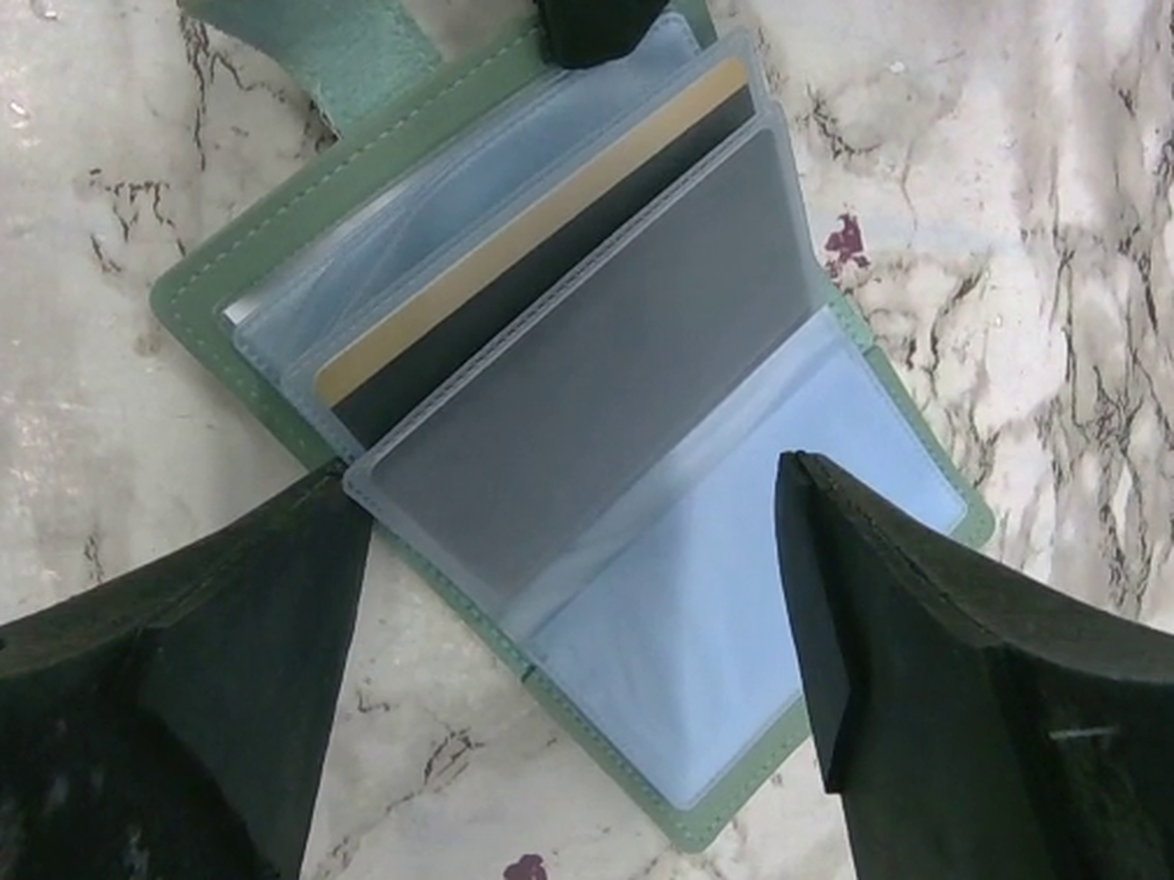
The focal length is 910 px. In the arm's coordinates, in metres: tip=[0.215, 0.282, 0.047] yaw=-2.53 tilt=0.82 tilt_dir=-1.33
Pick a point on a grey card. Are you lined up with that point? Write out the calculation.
Grey card: pixel (590, 374)
Where the gripper would land, going straight down: (554, 455)
Offset right in the picture ~ 0.007 m
Offset up in the picture ~ 0.015 m
Picture right, in the arm's axes = (cos(yaw), sin(yaw)) = (cos(-2.53), sin(-2.53)) = (-0.819, -0.574)
Picture up, in the arm's axes = (-sin(yaw), cos(yaw)) = (0.574, -0.819)
Move = offset right * picture right + offset up * picture up = 0.007 * (-0.819, -0.574) + 0.015 * (0.574, -0.819) = (0.003, -0.016) m
New position = tip + move = (0.215, 0.282) + (0.003, -0.016) = (0.218, 0.266) m
Distance to move = sqrt(0.003**2 + (-0.016)**2) = 0.016 m
Lined up (within 0.02 m)? 0.016 < 0.02, so yes
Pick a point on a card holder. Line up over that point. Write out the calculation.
Card holder: pixel (451, 96)
Where the gripper would land, going straight down: (554, 455)
Offset right in the picture ~ -0.017 m
Offset up in the picture ~ 0.062 m
Picture right, in the arm's axes = (cos(yaw), sin(yaw)) = (cos(-2.53), sin(-2.53)) = (-0.819, -0.574)
Picture up, in the arm's axes = (-sin(yaw), cos(yaw)) = (0.574, -0.819)
Move = offset right * picture right + offset up * picture up = -0.017 * (-0.819, -0.574) + 0.062 * (0.574, -0.819) = (0.050, -0.041) m
New position = tip + move = (0.215, 0.282) + (0.050, -0.041) = (0.265, 0.241) m
Distance to move = sqrt(0.050**2 + (-0.041)**2) = 0.065 m
Lined up to begin with (within 0.02 m)? 0.065 >= 0.02, so no
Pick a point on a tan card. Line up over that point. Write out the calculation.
Tan card: pixel (520, 247)
Where the gripper would land, going straight down: (554, 455)
Offset right in the picture ~ -0.009 m
Offset up in the picture ~ 0.037 m
Picture right, in the arm's axes = (cos(yaw), sin(yaw)) = (cos(-2.53), sin(-2.53)) = (-0.819, -0.574)
Picture up, in the arm's axes = (-sin(yaw), cos(yaw)) = (0.574, -0.819)
Move = offset right * picture right + offset up * picture up = -0.009 * (-0.819, -0.574) + 0.037 * (0.574, -0.819) = (0.029, -0.025) m
New position = tip + move = (0.215, 0.282) + (0.029, -0.025) = (0.244, 0.257) m
Distance to move = sqrt(0.029**2 + (-0.025)**2) = 0.038 m
Lined up to begin with (within 0.02 m)? 0.038 >= 0.02, so no
